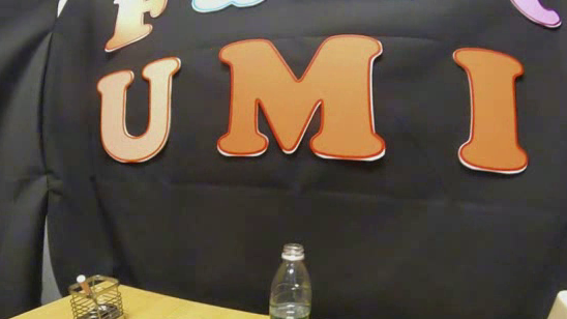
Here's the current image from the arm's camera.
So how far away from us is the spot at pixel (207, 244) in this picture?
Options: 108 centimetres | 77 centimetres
77 centimetres
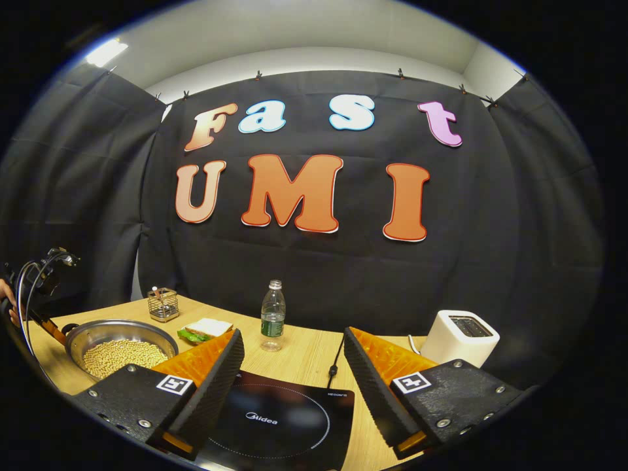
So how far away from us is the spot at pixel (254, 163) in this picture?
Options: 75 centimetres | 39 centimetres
75 centimetres
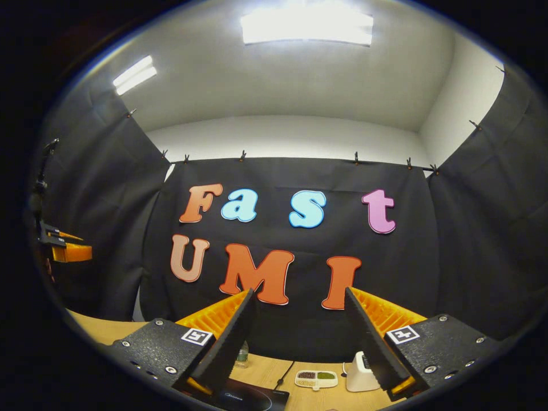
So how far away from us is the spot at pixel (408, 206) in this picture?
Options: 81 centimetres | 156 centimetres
81 centimetres
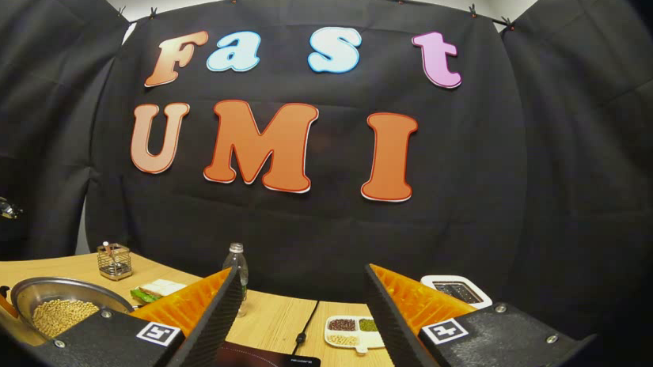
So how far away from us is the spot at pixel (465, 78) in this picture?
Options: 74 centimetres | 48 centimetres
74 centimetres
